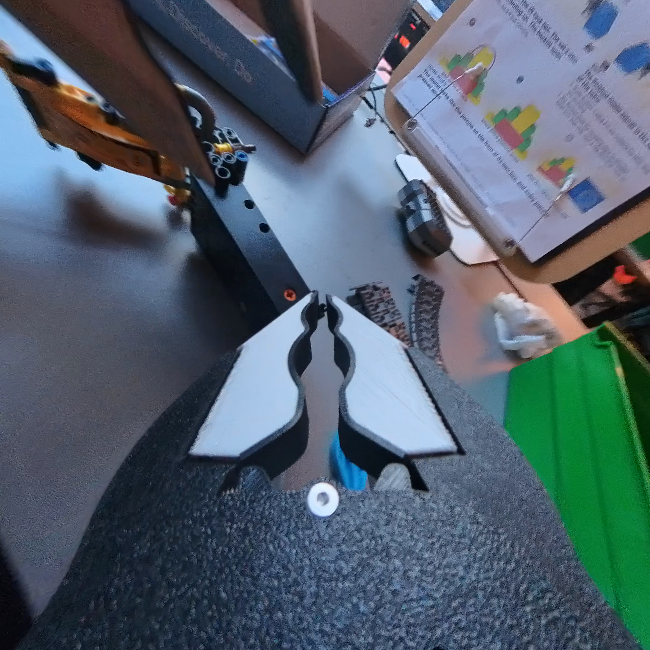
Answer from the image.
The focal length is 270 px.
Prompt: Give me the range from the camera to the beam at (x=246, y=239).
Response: 14.7 centimeters.

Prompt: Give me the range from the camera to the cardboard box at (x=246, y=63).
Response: 28.0 centimeters.

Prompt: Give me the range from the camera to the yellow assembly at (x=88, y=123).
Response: 13.7 centimeters.

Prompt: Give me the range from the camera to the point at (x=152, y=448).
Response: 6.4 centimeters.

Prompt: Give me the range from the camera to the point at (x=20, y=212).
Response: 15.9 centimeters.

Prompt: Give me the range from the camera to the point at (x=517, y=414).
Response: 28.2 centimeters.

